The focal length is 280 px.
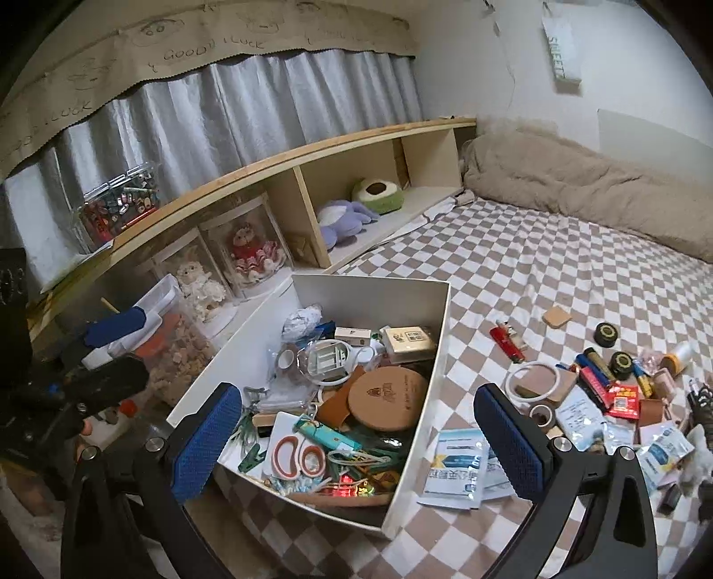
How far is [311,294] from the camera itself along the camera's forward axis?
0.464 meters

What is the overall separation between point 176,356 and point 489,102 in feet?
4.686

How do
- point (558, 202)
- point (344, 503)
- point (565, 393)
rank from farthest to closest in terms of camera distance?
point (558, 202) > point (565, 393) > point (344, 503)

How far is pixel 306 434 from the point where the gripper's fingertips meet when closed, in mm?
204

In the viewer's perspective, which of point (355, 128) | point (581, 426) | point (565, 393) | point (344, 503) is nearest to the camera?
point (344, 503)

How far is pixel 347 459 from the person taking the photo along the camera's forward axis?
0.265m

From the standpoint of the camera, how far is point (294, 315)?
1.393 ft

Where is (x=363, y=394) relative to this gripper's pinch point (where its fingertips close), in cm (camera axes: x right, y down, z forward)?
(0.4, 6.5, 18.1)

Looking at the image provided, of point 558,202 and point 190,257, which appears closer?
point 190,257

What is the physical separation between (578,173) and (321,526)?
1.132 meters

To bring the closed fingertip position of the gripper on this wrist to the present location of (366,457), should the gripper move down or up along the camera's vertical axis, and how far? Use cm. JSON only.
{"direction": "down", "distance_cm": 12.2}

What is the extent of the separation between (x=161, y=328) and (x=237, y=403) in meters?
0.281

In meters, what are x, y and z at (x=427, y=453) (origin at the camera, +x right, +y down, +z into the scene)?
(0.078, 0.169, 0.280)

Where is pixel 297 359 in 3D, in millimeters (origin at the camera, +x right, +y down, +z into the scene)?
(-82, 70, 358)

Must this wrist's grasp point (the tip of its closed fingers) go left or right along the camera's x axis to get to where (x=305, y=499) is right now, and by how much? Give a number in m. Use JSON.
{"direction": "left", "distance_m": 0.042}

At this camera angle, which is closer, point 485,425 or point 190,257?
point 485,425

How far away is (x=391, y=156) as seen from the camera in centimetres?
101.3

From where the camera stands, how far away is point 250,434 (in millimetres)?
330

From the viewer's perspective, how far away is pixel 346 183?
0.899 meters

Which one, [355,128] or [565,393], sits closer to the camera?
[565,393]

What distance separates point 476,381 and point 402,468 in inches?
7.05

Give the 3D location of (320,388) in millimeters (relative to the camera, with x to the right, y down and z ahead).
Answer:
(-53, 112, 366)

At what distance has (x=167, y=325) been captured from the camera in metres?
0.298

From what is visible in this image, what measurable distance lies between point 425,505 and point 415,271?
1.580 ft

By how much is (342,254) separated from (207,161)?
489 mm

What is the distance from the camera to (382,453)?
25.9 centimetres

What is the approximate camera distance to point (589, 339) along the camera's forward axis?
35.5cm
